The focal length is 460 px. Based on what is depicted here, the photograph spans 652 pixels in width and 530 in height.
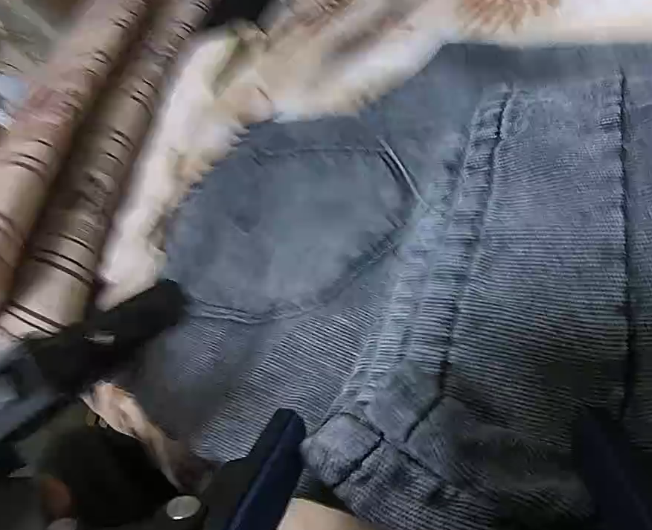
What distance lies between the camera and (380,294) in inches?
5.83

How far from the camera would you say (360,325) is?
14.7 cm

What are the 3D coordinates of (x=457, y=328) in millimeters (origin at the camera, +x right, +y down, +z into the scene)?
(35, 17, 118)

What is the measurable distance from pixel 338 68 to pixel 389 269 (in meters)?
0.213

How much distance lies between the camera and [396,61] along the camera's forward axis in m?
0.251

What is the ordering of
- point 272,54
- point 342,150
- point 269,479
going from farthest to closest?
point 272,54 → point 342,150 → point 269,479

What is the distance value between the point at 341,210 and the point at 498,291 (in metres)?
0.085

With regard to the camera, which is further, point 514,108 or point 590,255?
point 514,108

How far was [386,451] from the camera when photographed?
0.108 meters

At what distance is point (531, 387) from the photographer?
98 mm

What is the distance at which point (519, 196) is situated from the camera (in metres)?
0.127

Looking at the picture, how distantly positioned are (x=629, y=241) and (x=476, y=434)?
0.062 metres

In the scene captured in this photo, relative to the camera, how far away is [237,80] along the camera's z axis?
46.8 cm

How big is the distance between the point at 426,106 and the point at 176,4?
0.718 metres

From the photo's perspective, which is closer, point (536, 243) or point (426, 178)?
point (536, 243)

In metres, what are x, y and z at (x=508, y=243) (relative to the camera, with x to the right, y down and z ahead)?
(0.051, -0.006, 0.121)

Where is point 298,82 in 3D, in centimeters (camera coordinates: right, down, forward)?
(-2.8, -14.8, 35.6)

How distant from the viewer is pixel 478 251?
12.6 cm

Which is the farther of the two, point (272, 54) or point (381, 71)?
point (272, 54)

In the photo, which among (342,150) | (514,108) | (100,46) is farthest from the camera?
(100,46)

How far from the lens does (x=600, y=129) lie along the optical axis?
0.117 meters

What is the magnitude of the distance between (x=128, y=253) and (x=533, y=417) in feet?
1.508

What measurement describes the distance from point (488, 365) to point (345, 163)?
12.1cm
